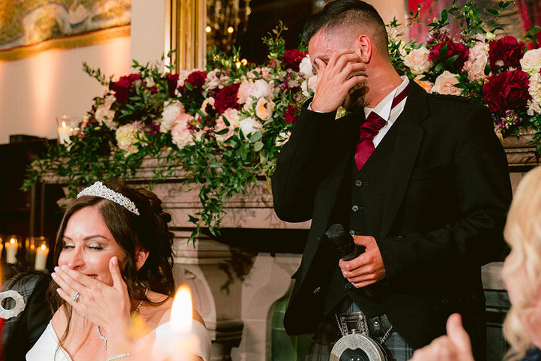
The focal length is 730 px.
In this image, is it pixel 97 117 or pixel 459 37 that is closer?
pixel 459 37

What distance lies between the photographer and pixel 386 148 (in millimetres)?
2184

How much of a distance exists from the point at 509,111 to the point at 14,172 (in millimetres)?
5483

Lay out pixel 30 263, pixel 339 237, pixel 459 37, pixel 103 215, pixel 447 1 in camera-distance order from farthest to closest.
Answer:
pixel 30 263, pixel 447 1, pixel 459 37, pixel 103 215, pixel 339 237

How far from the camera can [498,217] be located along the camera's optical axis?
197cm

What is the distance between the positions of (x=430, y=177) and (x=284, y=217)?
19.9 inches

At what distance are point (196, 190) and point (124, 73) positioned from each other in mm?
2686

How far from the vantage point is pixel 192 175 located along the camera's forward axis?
11.7 feet

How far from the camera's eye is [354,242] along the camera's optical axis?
78.5 inches

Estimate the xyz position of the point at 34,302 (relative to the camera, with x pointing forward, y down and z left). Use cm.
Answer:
(287, 48, 92)

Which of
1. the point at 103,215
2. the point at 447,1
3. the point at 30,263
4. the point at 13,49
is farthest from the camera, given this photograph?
the point at 13,49

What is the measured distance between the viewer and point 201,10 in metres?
4.77

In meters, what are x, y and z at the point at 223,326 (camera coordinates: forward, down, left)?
(4.04, 0.81, 0.26)

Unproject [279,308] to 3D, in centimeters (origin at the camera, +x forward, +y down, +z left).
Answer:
(412, 73, -5)

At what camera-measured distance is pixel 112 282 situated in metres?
2.45

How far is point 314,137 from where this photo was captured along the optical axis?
2197 millimetres

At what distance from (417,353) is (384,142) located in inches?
43.6

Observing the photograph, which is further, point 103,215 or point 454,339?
point 103,215

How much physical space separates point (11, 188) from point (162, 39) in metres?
3.10

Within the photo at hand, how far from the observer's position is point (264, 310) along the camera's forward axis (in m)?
4.11

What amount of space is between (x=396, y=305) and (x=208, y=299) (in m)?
2.13

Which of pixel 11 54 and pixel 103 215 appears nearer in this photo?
pixel 103 215

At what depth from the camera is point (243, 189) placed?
11.0ft
